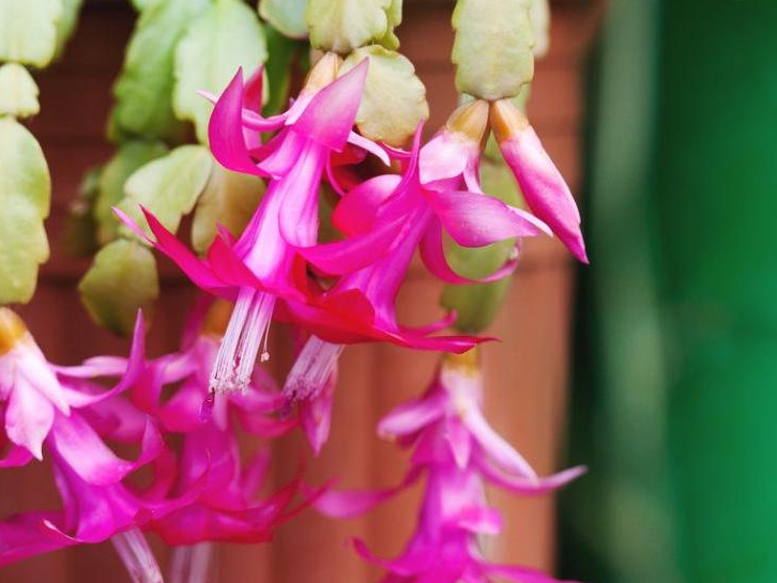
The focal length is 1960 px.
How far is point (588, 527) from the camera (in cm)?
51.6
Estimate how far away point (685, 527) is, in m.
0.49
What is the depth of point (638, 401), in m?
0.49
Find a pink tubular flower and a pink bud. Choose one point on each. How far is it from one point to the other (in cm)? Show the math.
Pink tubular flower: at (276, 212), depth ~ 33.2 cm
Pink bud: at (537, 175), depth ~ 33.4 cm
Gap in the image plane ~ 4.5 cm
Depth gap = 33.4 - 33.2 = 0.2 cm
Straight-line distance = sqrt(gap in the image plane**2 + depth gap**2) = sqrt(4.5**2 + 0.2**2) = 4.5 cm
